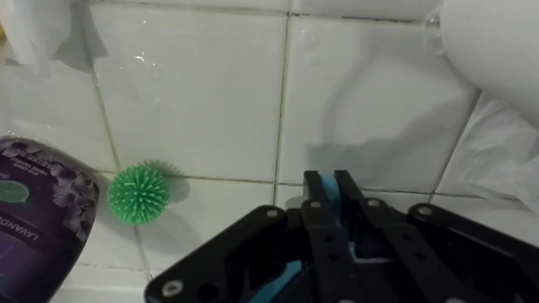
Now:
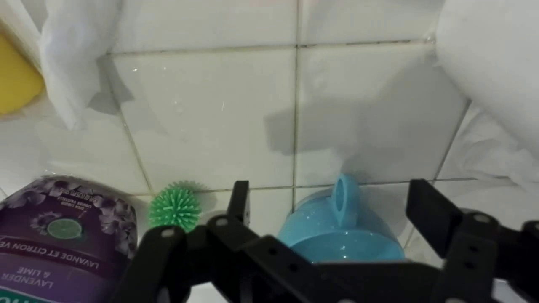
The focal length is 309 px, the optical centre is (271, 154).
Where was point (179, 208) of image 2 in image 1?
[143, 186]
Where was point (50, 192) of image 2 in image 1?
[4, 152]
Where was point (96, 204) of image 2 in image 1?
[53, 173]
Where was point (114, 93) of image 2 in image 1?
[87, 46]
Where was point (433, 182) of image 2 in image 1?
[431, 196]
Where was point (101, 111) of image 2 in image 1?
[72, 66]
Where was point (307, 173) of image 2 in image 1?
[291, 167]
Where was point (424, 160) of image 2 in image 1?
[421, 167]
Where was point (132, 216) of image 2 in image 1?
[93, 193]
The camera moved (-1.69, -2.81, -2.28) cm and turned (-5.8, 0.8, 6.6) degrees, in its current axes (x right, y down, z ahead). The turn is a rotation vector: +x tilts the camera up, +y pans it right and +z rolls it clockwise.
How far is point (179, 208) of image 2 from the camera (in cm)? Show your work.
Match in image 1: (143, 186)
Lens distortion: small
Without the rotation = (143, 186) rotated by (5.8, -0.8, -6.6) degrees = (142, 169)
Disparity in y = 169 - 208 = -39 px
Pixels from centre = 169 - 154 = 15 px
Depth = (focal length · move down - pixels from centre · move ahead) / disparity = (309 · (-2.81) - 15 · (-2.28)) / (-39) = (-868.29 - (-34.2)) / (-39) = -834.09 / (-39) = 21.4 cm
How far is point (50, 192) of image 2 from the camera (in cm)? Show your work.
Match in image 1: (4, 152)
Lens distortion: small
Without the rotation = (4, 152) rotated by (5.8, -0.8, -6.6) degrees = (-4, 152)
Disparity in x = -4 - 50 = -54 px
Pixels from centre = -4 - 271 = -275 px
Depth = (focal length · move right - pixels from centre · move ahead) / disparity = (309 · (-1.69) - (-275) · (-2.28)) / (-54) = (-522.21 - 627) / (-54) = -1149.21 / (-54) = 21.3 cm
